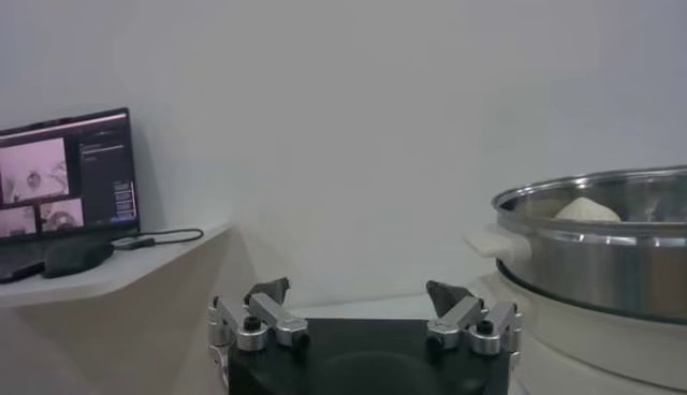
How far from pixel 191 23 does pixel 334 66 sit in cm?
30.3

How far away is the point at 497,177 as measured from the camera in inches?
25.94

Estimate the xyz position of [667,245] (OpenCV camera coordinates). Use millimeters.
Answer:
(230, 33, 250)

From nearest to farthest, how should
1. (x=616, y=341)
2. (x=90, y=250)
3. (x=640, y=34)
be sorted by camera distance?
(x=616, y=341) < (x=90, y=250) < (x=640, y=34)

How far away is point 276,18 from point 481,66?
0.397 metres

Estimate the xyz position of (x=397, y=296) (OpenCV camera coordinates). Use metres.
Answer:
(0.105, 0.196, 0.708)

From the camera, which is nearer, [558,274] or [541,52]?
[558,274]

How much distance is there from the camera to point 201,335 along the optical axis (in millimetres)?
788

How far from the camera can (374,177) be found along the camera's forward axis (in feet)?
2.259

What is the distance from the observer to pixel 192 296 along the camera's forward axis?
773mm

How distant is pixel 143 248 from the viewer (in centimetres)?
55.9

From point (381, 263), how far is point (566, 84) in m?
0.471

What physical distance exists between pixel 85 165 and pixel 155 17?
0.335 metres

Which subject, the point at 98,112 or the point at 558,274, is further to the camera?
the point at 98,112

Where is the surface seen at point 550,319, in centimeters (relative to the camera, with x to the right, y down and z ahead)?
(19.2, 11.3, 32.8)

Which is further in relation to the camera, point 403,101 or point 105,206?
point 105,206

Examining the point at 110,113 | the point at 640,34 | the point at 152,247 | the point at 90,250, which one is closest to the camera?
the point at 90,250

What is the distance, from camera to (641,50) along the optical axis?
0.602 m

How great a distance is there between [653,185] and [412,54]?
0.421m

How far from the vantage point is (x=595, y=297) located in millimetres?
287

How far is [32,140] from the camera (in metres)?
0.740

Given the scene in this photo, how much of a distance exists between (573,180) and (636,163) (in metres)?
0.266

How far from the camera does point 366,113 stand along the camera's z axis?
67.6cm
